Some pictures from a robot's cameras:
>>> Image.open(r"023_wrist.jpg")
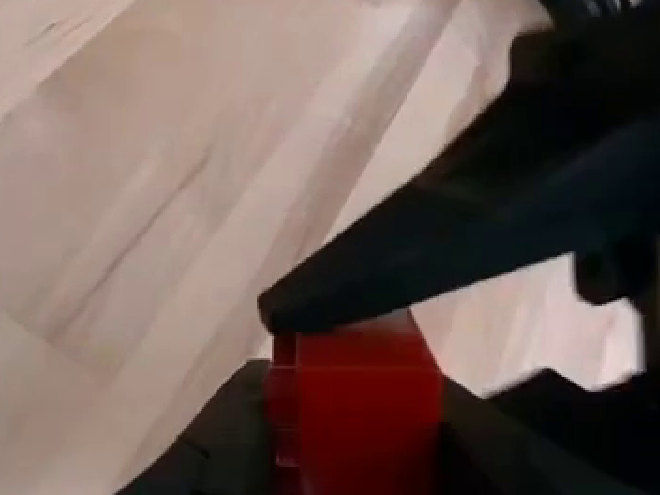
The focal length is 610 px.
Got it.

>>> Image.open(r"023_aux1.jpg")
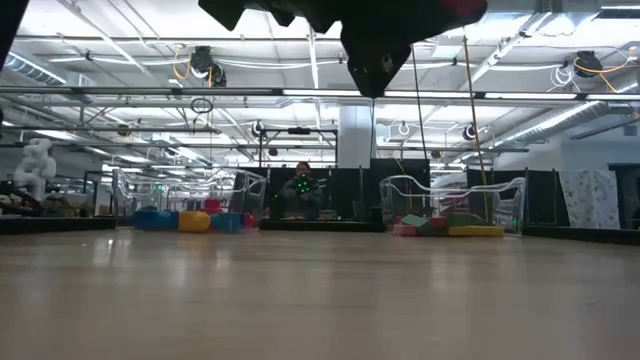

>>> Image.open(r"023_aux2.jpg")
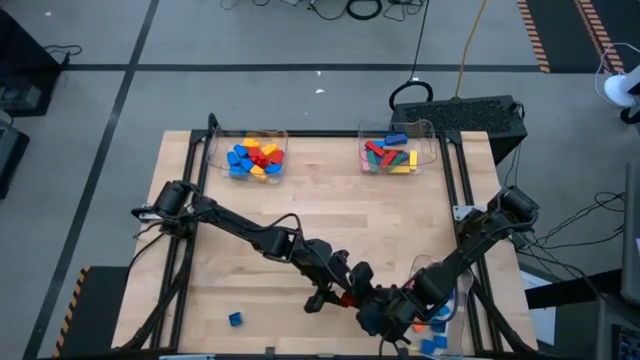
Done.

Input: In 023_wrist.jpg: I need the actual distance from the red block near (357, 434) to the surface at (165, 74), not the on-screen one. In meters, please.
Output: 0.234 m
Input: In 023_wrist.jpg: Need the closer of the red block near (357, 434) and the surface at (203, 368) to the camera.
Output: The red block near (357, 434)
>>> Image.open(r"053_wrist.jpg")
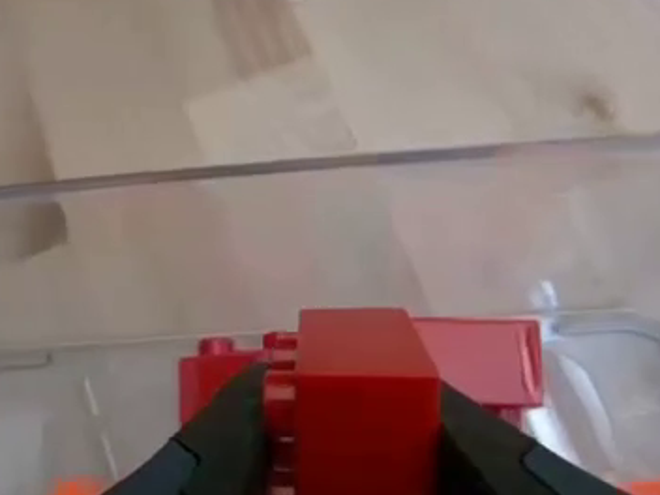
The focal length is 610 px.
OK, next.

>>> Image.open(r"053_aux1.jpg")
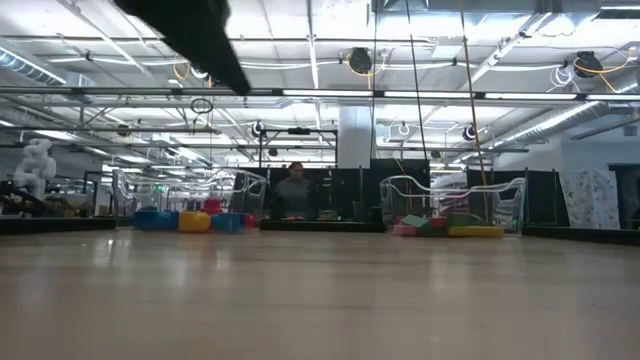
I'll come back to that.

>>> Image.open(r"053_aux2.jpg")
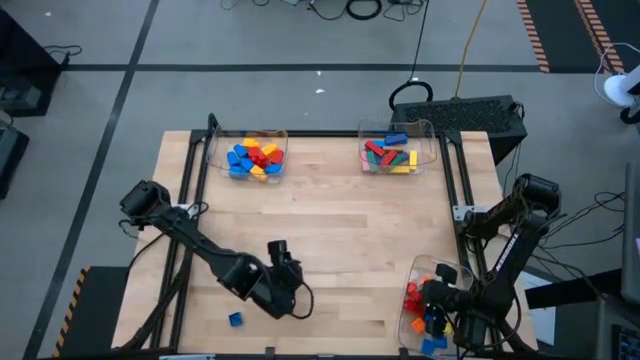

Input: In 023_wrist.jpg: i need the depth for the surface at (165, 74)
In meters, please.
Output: 0.274 m
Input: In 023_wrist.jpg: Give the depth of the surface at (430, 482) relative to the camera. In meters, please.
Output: 0.080 m
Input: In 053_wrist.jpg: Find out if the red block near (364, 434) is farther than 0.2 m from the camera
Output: No
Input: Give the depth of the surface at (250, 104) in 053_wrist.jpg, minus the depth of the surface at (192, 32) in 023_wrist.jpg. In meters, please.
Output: -0.090 m
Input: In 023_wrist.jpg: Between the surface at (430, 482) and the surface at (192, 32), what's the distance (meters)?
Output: 0.261 m
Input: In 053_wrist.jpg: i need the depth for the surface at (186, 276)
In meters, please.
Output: 0.181 m
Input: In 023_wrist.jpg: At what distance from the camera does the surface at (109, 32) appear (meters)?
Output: 0.262 m
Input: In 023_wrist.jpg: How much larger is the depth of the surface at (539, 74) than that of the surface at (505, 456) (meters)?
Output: 0.050 m
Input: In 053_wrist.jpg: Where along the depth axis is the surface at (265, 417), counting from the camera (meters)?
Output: 0.081 m
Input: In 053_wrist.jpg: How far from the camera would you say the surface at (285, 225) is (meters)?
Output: 0.186 m
